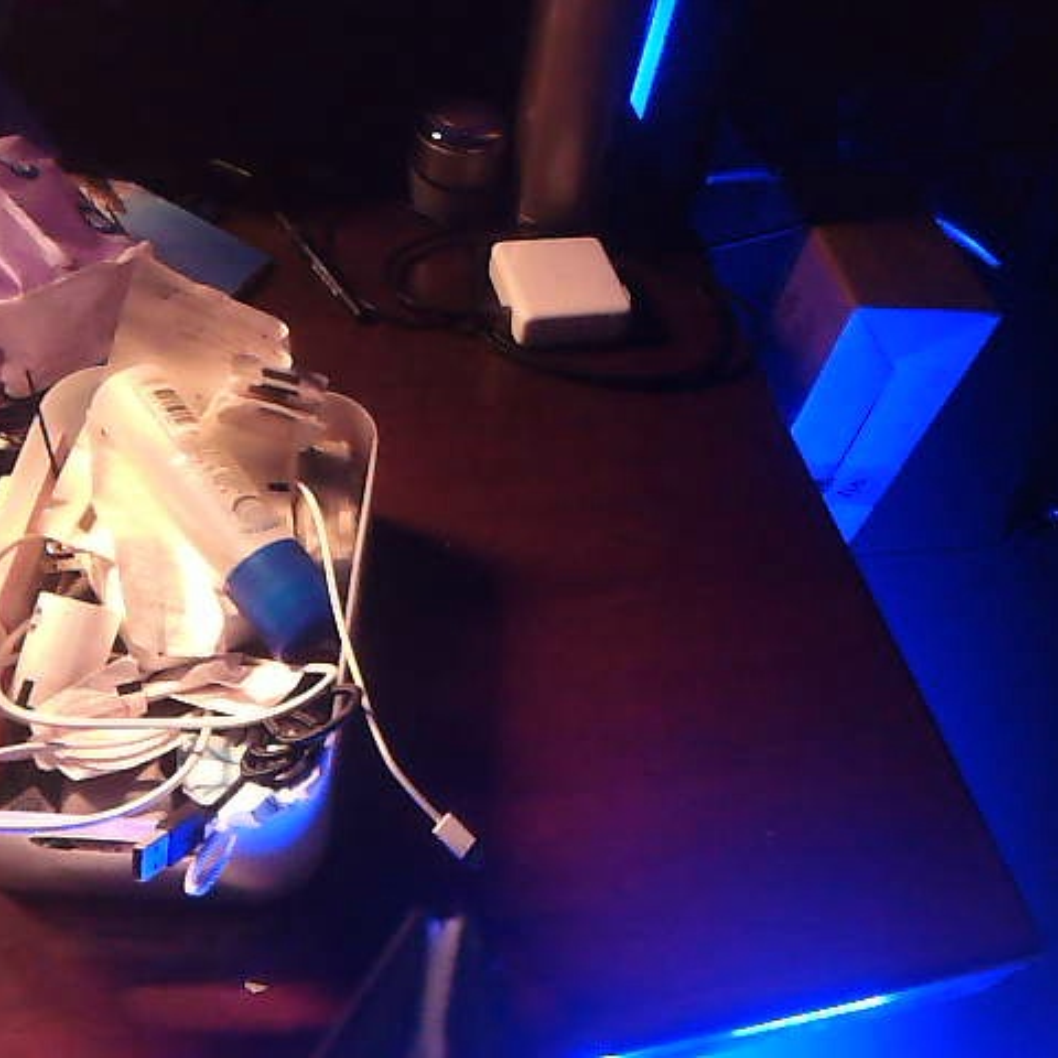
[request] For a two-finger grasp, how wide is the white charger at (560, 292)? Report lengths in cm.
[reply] Approximately 8.6 cm.
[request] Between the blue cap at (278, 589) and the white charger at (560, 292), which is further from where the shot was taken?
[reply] It would be the white charger.
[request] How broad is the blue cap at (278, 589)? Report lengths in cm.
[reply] I'd put it at 3.6 cm.
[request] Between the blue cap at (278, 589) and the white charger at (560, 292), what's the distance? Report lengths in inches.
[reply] Just about 12.5 in.
